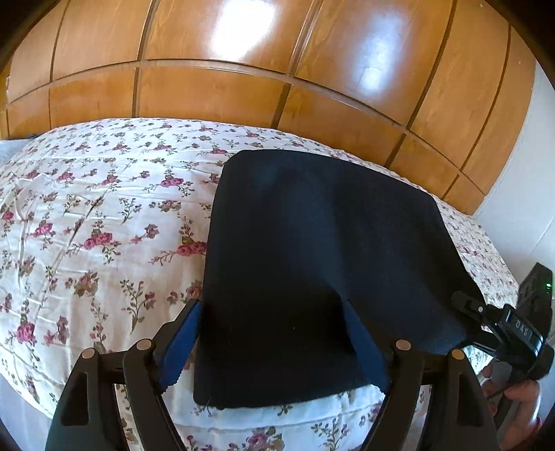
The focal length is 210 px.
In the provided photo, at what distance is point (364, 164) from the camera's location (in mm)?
495

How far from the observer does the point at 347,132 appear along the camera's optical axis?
1.683 feet

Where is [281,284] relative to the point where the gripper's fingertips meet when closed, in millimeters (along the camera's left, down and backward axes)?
(-6, -7, -2)

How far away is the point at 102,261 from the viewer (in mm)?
141

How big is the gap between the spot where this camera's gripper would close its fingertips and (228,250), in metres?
0.042

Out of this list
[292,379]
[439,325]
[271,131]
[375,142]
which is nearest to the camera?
[292,379]

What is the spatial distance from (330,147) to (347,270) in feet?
1.627

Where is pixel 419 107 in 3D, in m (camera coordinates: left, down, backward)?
(-0.442, -0.402, -0.435)

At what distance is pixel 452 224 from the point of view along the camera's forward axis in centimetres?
48.0

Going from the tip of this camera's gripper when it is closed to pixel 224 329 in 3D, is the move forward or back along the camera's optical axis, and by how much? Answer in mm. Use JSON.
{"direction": "back", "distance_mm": 21}

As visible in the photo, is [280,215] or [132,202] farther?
[132,202]

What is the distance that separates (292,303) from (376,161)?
2.041ft

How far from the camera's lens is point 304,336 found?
11.5 cm

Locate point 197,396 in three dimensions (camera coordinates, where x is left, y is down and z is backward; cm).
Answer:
(4.2, 8.7, -9.0)

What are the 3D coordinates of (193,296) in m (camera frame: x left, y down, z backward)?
(0.058, 0.041, -0.144)

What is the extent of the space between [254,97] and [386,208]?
1.394 ft

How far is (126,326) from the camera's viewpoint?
0.112 m

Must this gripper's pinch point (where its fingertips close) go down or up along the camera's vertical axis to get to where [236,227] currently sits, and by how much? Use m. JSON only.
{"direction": "up", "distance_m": 0.045}

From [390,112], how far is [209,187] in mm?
551

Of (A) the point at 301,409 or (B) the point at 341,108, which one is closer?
(A) the point at 301,409

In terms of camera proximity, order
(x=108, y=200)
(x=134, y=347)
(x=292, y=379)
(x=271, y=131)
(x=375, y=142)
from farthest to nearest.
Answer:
(x=375, y=142) → (x=271, y=131) → (x=108, y=200) → (x=292, y=379) → (x=134, y=347)

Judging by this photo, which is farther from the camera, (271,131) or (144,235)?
(271,131)

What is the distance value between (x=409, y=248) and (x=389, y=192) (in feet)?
0.242

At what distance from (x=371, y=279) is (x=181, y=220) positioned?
0.595 feet

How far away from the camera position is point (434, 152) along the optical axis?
54.2 cm

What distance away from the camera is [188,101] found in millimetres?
420

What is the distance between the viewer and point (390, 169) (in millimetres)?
604
